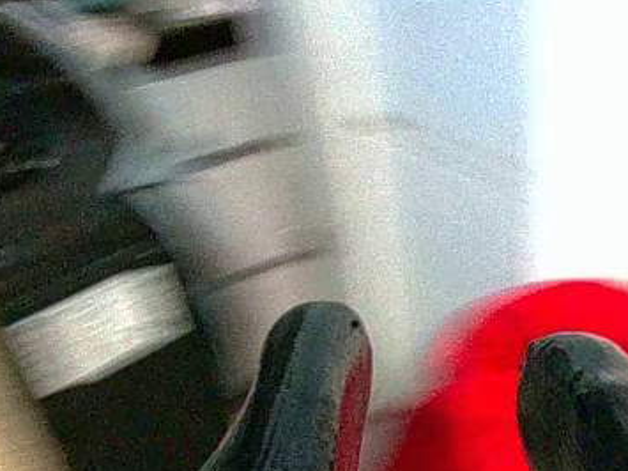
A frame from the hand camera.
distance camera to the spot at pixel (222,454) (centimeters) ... 6.8
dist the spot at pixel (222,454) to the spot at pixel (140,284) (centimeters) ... 36.0
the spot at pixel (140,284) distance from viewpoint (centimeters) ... 41.7
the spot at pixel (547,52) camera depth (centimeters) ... 25.4
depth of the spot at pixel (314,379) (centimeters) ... 7.6
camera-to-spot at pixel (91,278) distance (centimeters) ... 40.2
